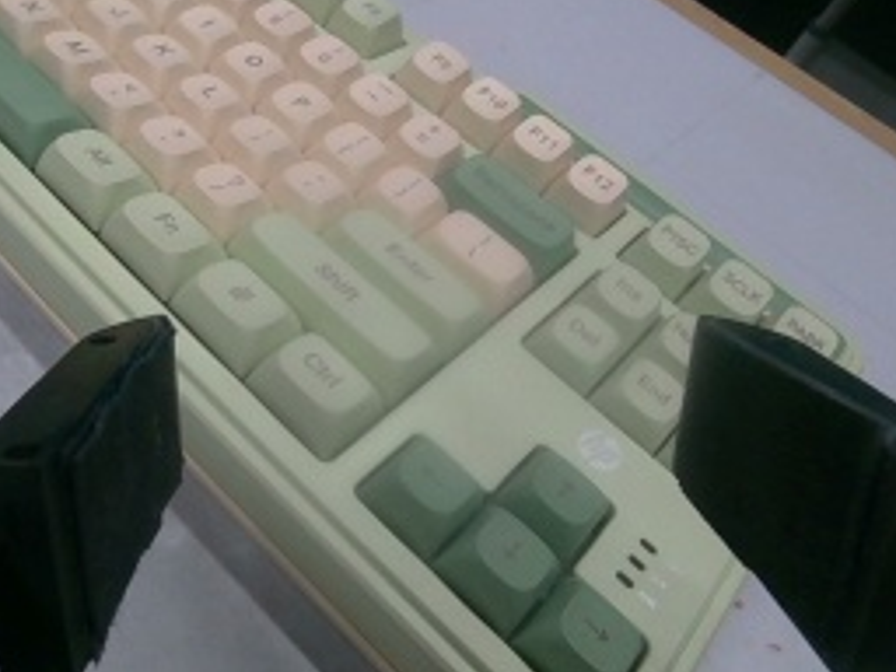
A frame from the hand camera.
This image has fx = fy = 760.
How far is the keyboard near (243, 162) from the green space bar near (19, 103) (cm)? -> about 5.1 centimeters
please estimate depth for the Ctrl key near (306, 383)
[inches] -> about 5.7 inches
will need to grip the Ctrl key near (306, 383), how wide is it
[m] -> about 0.021 meters
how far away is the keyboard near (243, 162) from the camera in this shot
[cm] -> about 18.2 centimeters
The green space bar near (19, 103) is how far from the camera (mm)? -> about 170 millimeters
